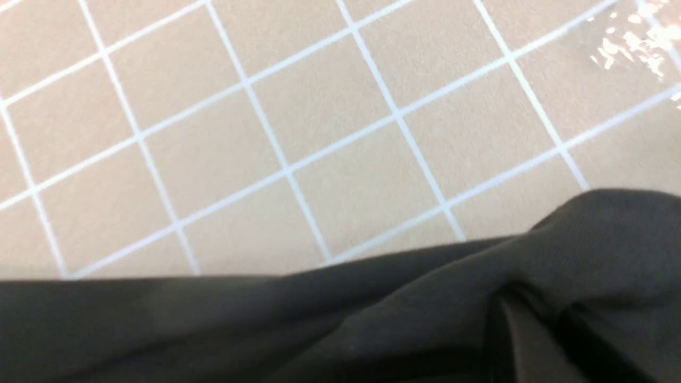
### Estimate the camera's range to the point at [510, 160].
17.5 cm.

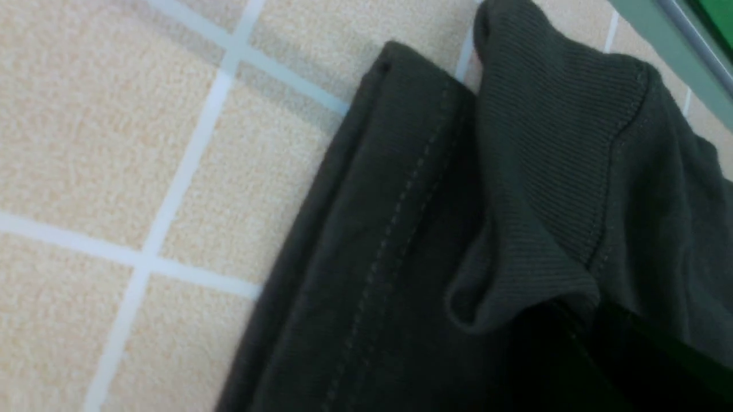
### Estimate the camera's range to the stitched hem at pixel [390, 229].
12.8 cm.

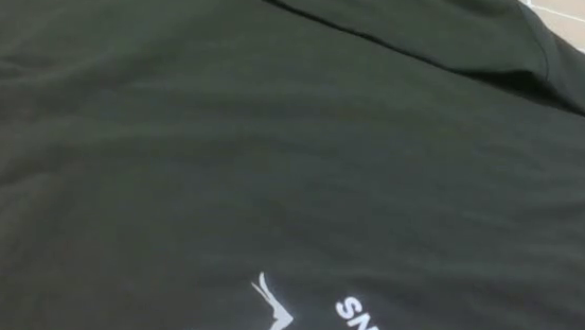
### Estimate the camera's range to the point at [311, 304].
33.5 cm.

